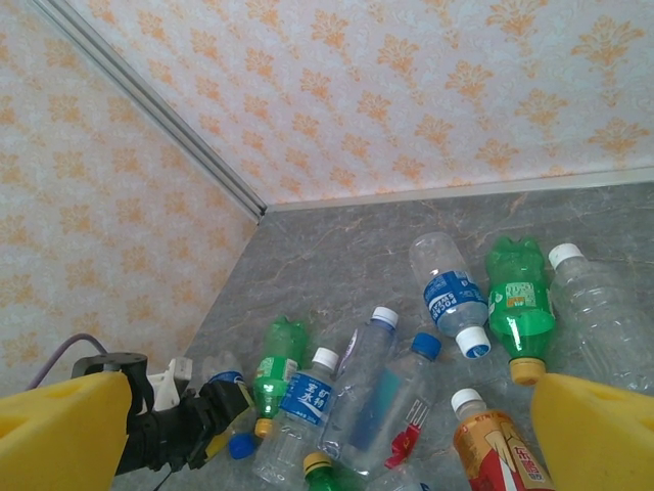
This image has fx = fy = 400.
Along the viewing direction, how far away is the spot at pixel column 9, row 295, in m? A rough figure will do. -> roughly 0.62 m
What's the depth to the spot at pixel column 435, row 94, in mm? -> roughly 527 mm
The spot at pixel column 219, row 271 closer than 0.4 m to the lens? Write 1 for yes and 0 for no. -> 0
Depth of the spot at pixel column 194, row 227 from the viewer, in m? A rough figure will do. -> roughly 0.86 m
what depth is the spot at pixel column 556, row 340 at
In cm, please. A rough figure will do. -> roughly 41 cm
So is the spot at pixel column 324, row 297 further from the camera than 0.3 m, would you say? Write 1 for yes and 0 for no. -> 1
